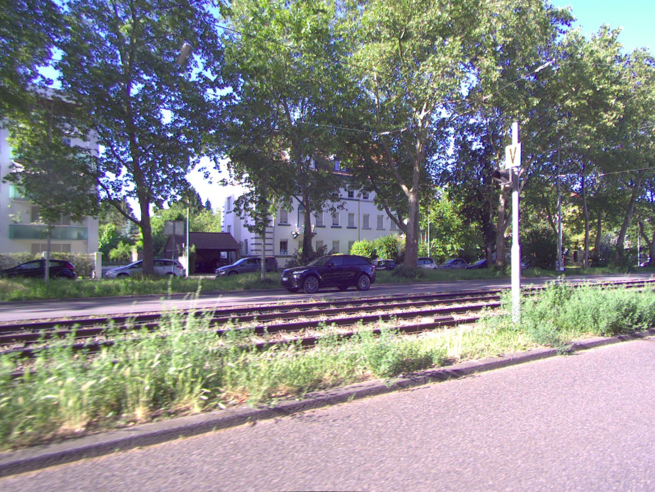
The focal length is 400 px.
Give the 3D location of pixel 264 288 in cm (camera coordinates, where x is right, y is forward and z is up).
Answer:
(-301, 1926, -197)

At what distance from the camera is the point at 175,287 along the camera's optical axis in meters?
17.6

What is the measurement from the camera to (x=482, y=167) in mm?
35778

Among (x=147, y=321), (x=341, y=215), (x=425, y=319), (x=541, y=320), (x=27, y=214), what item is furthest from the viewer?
(x=341, y=215)

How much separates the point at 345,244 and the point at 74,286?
34.8 m

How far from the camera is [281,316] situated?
393 inches

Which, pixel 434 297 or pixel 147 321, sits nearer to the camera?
pixel 147 321

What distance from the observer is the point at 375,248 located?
4663 cm

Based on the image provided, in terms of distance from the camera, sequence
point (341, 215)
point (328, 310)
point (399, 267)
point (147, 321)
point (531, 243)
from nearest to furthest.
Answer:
point (147, 321) < point (328, 310) < point (399, 267) < point (531, 243) < point (341, 215)

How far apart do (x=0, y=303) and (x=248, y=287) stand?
9.24 meters

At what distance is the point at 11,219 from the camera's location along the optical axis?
30152 millimetres

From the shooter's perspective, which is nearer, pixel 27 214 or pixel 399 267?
pixel 399 267

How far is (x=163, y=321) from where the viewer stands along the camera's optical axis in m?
8.62

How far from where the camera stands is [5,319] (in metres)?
8.92

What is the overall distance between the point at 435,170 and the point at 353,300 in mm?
29518

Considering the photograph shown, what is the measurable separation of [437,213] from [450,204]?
18.7 ft

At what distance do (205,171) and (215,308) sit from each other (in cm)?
1375

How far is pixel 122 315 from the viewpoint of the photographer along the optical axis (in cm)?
950

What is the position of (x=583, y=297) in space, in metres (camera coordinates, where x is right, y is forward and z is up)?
(4.55, 7.19, -0.88)

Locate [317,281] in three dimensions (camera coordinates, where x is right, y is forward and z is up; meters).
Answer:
(-0.44, 17.80, -1.48)

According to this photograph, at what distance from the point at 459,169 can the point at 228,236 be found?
24526mm

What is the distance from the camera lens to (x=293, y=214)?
148 feet

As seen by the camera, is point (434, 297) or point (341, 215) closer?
point (434, 297)
